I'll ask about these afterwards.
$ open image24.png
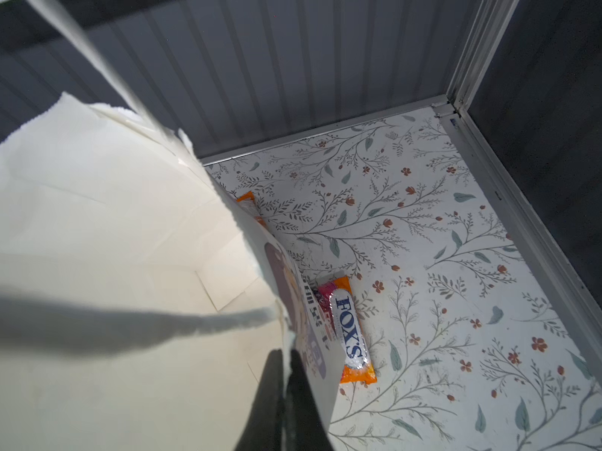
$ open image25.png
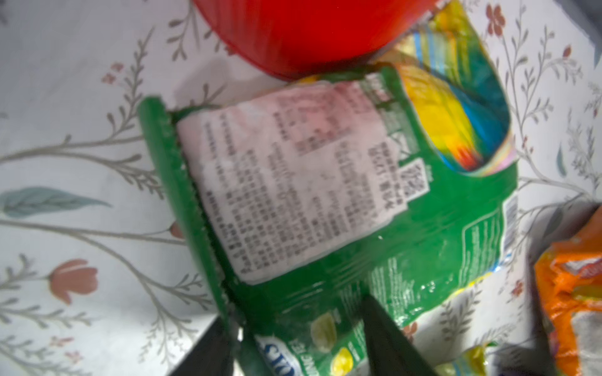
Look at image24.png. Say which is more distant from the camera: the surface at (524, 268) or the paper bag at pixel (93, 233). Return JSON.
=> {"answer": "surface at (524, 268)"}
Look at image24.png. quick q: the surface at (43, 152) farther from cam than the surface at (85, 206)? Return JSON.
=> {"answer": false}
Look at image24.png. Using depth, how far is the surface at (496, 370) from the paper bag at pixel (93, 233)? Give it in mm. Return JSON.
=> {"answer_mm": 456}
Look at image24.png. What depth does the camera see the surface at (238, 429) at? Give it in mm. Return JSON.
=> {"answer_mm": 198}
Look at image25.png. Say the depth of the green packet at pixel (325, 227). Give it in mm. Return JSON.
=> {"answer_mm": 73}
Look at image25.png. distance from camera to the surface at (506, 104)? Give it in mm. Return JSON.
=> {"answer_mm": 87}
